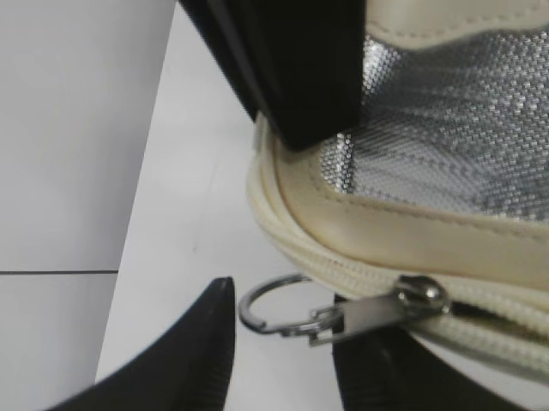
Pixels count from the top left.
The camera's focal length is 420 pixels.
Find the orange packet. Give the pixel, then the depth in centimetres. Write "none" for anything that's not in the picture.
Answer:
none
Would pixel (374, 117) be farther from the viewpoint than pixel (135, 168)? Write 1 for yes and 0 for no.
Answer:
0
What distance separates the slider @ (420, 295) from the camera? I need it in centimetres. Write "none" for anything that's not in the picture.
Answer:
8.8
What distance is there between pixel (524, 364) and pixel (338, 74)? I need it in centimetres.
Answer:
6.8
